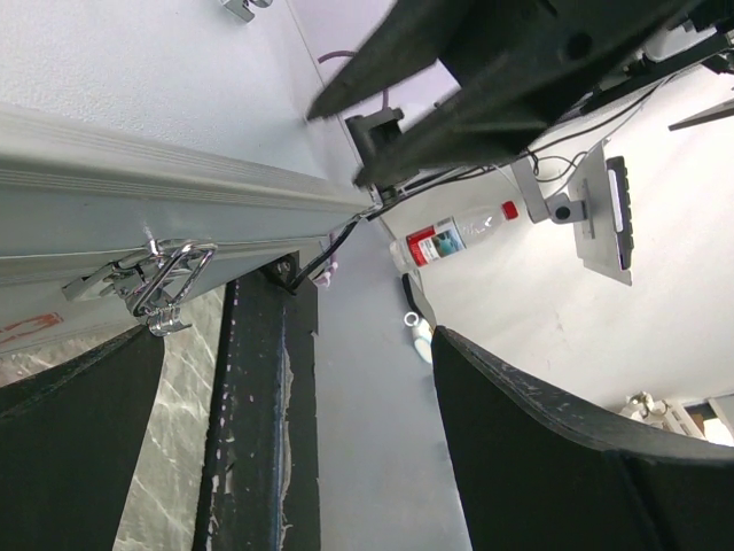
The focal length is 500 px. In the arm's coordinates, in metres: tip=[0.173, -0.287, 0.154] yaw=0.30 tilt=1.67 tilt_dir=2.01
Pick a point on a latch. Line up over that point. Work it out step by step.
Latch: pixel (150, 278)
Spot straight below the gripper: (14, 467)
Offset right in the picture ~ -0.039 m, after correcting for the viewing angle (in raw pixels, the point is right of the landing spot)
Offset up in the picture ~ 0.006 m
Picture right, in the arm's axes = (cos(yaw), sin(yaw)) = (cos(0.30), sin(0.30)) = (0.955, 0.296)
Picture up, in the arm's axes = (-sin(yaw), cos(yaw)) = (-0.296, 0.955)
Move = offset right * picture right + offset up * picture up = -0.039 * (0.955, 0.296) + 0.006 * (-0.296, 0.955) = (-0.039, -0.006) m
Target = tip + move = (0.173, -0.287) + (-0.039, -0.006) = (0.134, -0.293) m
Distance to move = sqrt((-0.039)**2 + (-0.006)**2) = 0.039 m
Lined up to begin with (within 0.02 m)? 0.039 >= 0.02, so no
